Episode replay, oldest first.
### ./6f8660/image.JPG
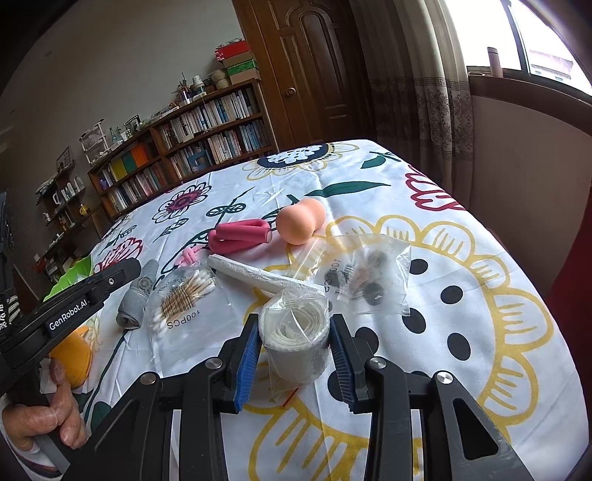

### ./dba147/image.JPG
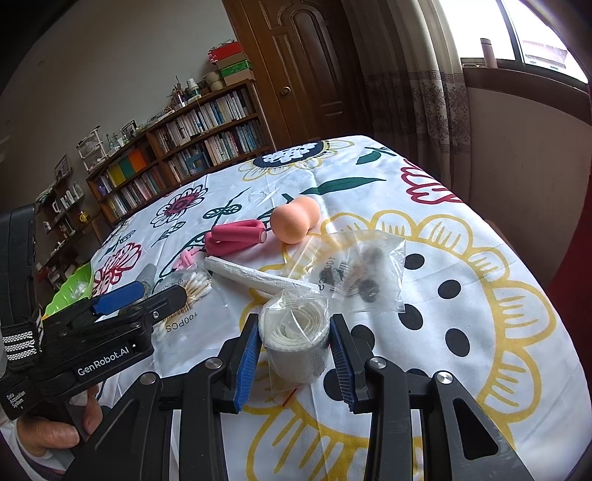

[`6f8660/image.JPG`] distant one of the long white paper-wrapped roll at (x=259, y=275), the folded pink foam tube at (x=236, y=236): The folded pink foam tube.
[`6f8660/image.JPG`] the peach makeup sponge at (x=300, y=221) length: 0.051 metres.
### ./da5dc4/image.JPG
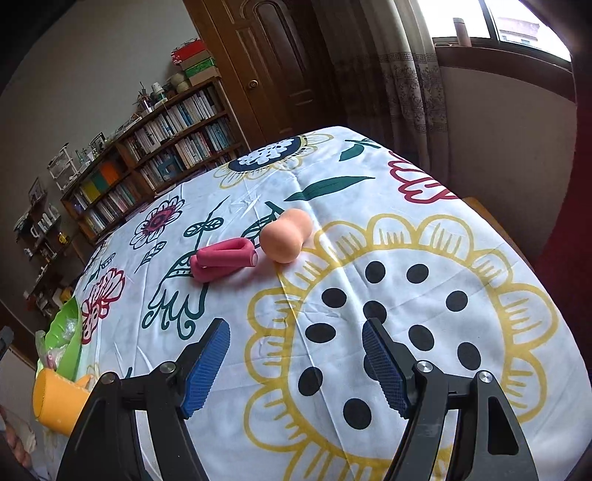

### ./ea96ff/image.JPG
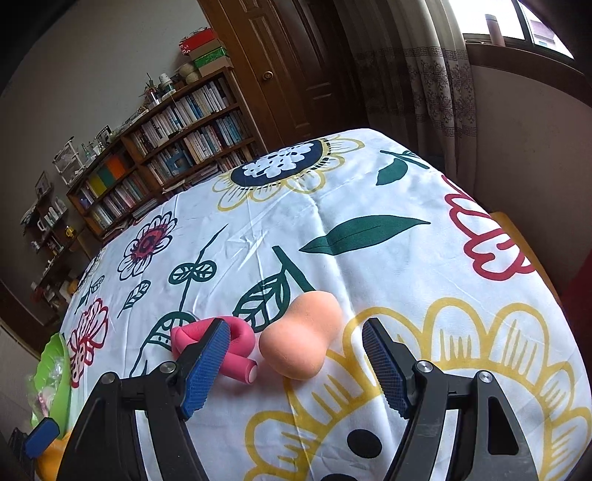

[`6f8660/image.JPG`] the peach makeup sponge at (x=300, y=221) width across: 0.036 metres.
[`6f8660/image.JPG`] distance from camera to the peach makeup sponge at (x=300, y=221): 0.204 metres.
